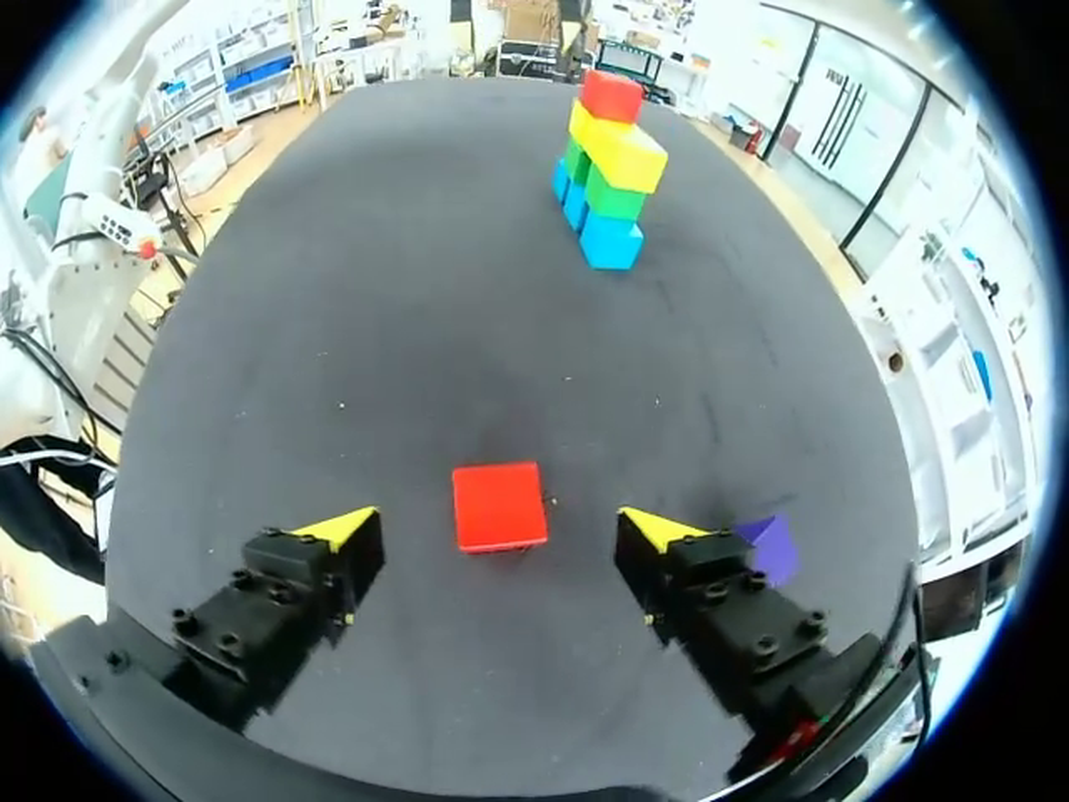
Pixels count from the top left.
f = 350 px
Would pushing the loose red cube seen at (500, 507) toward the purple cube seen at (769, 543) send it rightward in this image?
Answer:
yes
If you number the objects in this photo along a horizontal line so that the loose red cube seen at (500, 507) gets a larger number than the purple cube seen at (769, 543), do you start counting from the left or right?
Answer:
right
